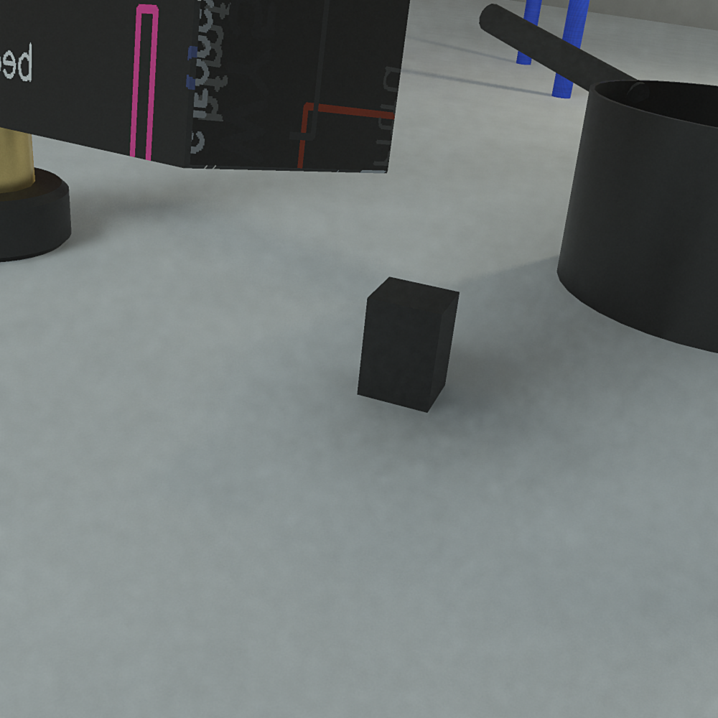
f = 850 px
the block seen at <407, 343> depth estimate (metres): 0.362
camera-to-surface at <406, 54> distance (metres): 1.574
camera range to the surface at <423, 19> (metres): 2.342
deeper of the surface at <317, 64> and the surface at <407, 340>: surface at <407, 340>
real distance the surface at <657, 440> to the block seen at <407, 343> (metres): 0.116
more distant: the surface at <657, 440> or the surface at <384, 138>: surface at <657, 440>
